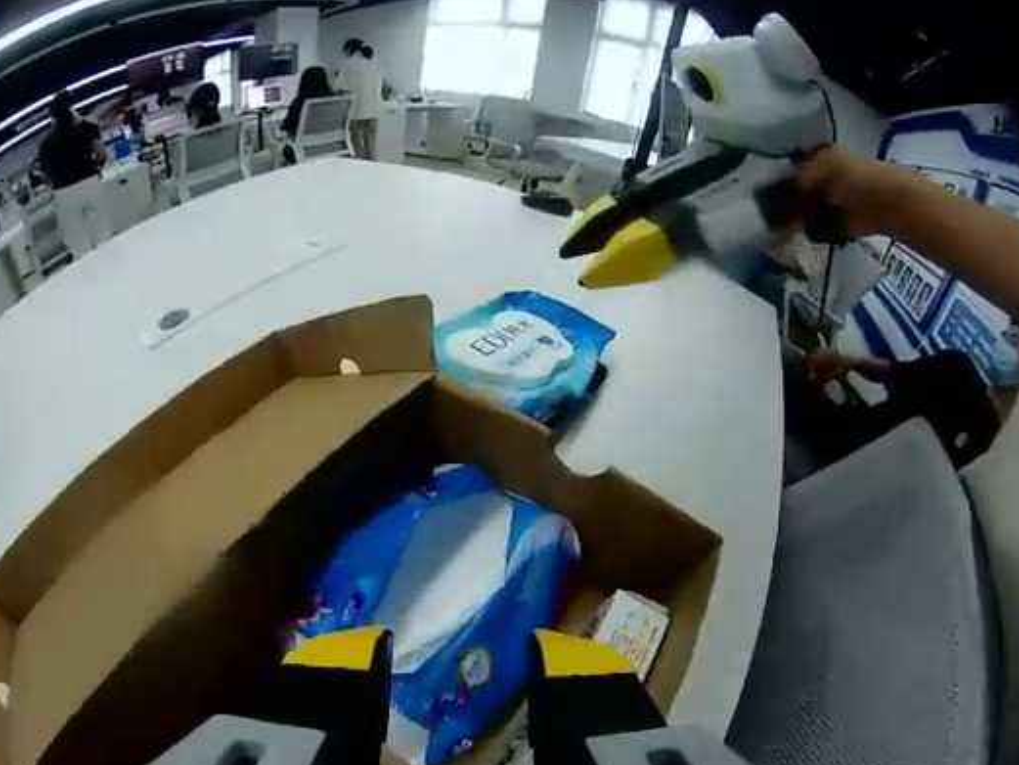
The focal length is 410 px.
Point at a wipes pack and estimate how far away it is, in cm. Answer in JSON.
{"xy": [523, 347], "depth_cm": 29.0}
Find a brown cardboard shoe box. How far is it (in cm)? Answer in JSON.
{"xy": [135, 611], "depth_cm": 10.7}
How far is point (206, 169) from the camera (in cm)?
165.0
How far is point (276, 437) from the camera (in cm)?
19.6
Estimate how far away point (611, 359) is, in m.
0.366
